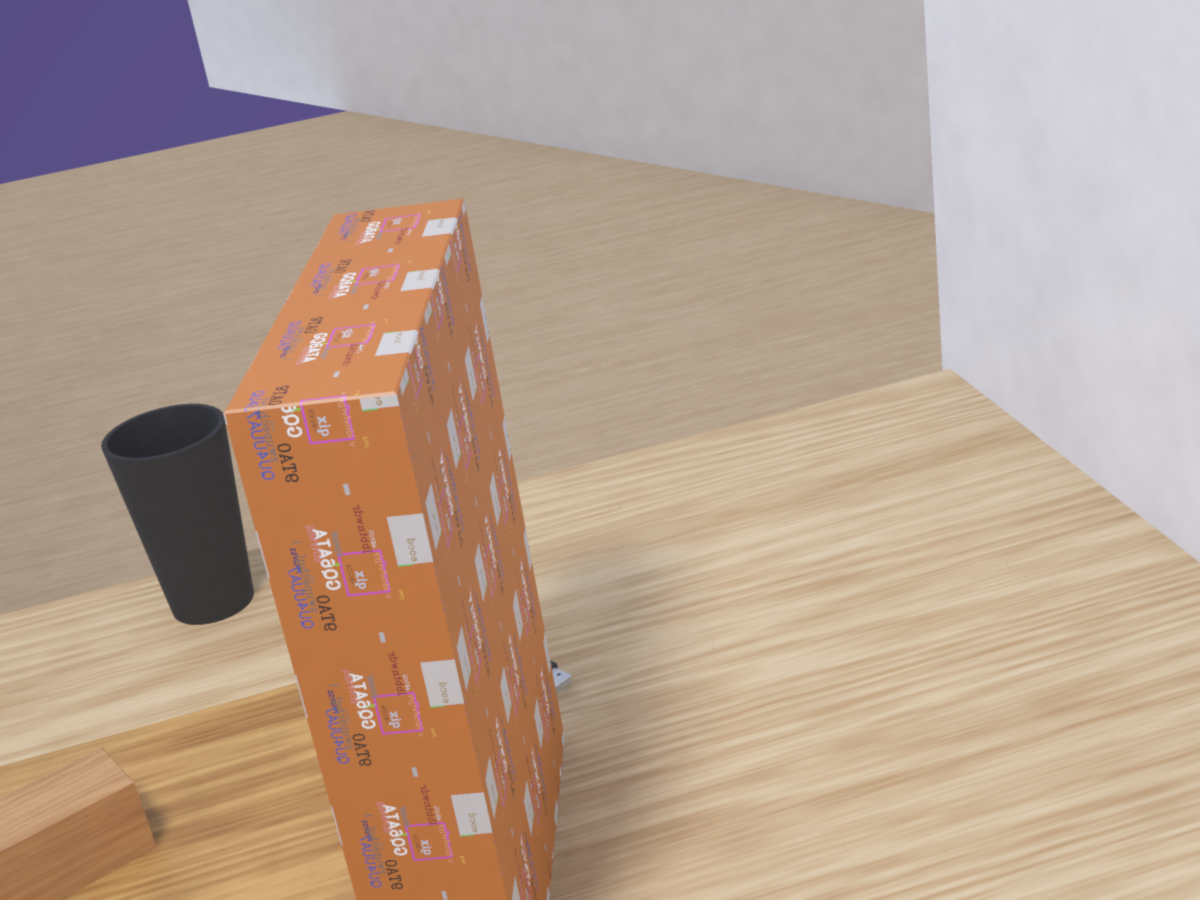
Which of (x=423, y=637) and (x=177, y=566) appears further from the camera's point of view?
(x=177, y=566)

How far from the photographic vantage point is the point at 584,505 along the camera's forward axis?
97.8 centimetres

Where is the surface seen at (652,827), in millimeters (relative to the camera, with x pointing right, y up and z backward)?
(23, -165, -711)

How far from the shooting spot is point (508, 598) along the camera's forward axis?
0.658 meters

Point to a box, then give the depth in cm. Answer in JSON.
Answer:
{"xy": [405, 561], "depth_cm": 52.0}

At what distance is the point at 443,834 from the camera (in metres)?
0.571

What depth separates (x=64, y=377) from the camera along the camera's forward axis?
11.156 ft

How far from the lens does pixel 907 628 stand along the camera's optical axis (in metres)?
0.817

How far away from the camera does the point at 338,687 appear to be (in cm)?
54.4

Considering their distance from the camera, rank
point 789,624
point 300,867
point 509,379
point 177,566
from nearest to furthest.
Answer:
point 300,867 < point 789,624 < point 177,566 < point 509,379

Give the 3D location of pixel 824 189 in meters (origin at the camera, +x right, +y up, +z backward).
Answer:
(0.516, 0.599, -3.746)

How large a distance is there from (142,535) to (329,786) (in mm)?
374

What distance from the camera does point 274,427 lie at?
1.639ft

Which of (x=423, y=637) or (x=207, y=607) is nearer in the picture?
(x=423, y=637)

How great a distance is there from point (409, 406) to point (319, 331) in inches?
2.24

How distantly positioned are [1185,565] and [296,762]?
0.458 m

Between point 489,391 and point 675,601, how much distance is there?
24.5 cm

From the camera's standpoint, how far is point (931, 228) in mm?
3459
